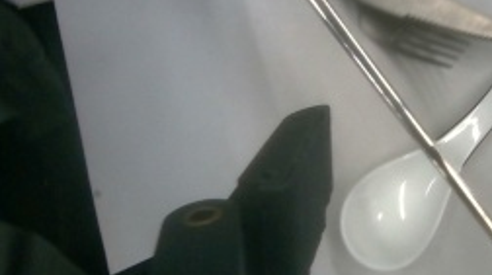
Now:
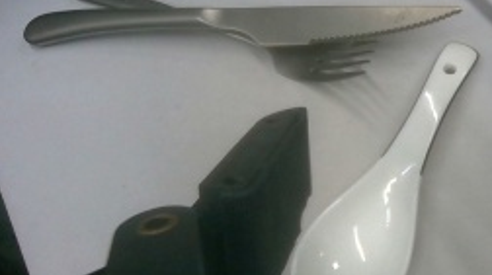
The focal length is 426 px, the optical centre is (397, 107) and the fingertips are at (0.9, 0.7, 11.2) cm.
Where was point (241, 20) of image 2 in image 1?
out of view
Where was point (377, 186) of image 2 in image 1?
[426, 162]
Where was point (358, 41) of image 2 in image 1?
[443, 33]
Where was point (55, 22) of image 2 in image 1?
out of view
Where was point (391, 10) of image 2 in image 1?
[482, 18]
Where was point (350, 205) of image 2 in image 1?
[400, 170]
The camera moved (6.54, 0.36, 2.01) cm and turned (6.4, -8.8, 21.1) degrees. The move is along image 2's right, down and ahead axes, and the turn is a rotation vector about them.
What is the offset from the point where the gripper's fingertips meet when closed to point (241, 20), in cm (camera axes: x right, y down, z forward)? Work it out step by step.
Match in image 1: out of view, so can't triangulate
Depth by eye ~ 20.8 cm
Right of the camera = (x - centre x) * depth / focal length = (241 - 397) * 20.8 / 426 = -7.6 cm
Down from the camera = (y - centre y) * depth / focal length = (20 - 107) * 20.8 / 426 = -4.2 cm
Offset = (right, down, depth) - fingertips = (-7.6, -4.2, 20.8) - (0.9, 0.7, 11.2) = (-8.5, -4.9, 9.6) cm
If I closed now, would that point be between the fingertips? no
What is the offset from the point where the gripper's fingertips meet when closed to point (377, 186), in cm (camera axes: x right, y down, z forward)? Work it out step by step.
Match in image 1: (426, 162)
Lens distortion: small
Corrected for the turn = (426, 162) rotated by (-6.4, 8.8, -21.1) degrees = (521, 185)
Disparity in x = 521 - 377 = 144 px
Pixels from centre = 521 - 397 = 124 px
Depth = (focal length * move right - pixels from centre * move ahead) / disparity = (426 * 6.54 - 124 * 2.01) / 144 = (2786.04 - 249.24) / 144 = 2536.8 / 144 = 17.6 cm
Right of the camera = (x - centre x) * depth / focal length = (377 - 397) * 17.6 / 426 = -0.8 cm
Down from the camera = (y - centre y) * depth / focal length = (186 - 107) * 17.6 / 426 = 3.3 cm
Offset = (right, down, depth) - fingertips = (-0.8, 3.3, 17.6) - (0.9, 0.7, 11.2) = (-1.7, 2.6, 6.4) cm
If I closed now, would that point be between the fingertips? no
